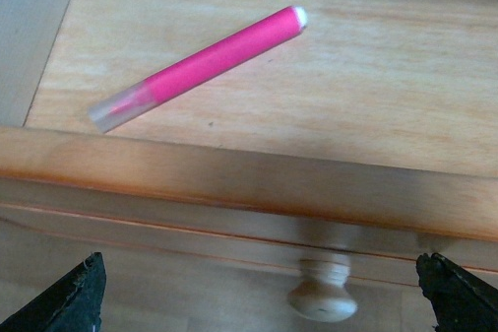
Q: in the gripper's frame, how should the end effector translate to align with the pink marker seen at (282,26) (cm)?
right: 2.3, then up: 3.3
What's the remaining forward stroke to the pink marker seen at (282,26) (cm)? Number only.
15.2
